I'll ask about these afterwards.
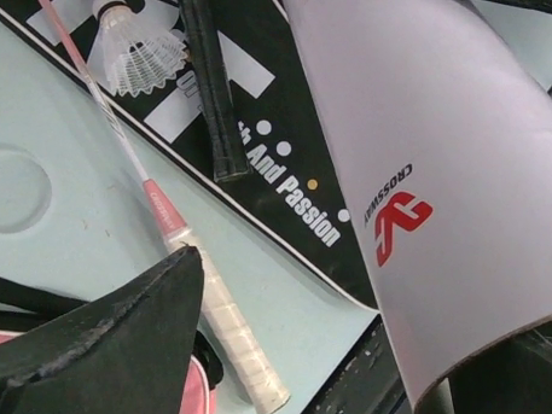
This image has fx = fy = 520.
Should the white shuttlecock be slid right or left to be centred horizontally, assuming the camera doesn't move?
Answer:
right
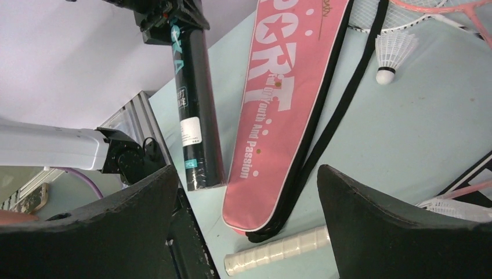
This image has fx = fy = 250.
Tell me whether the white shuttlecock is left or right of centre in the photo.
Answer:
right
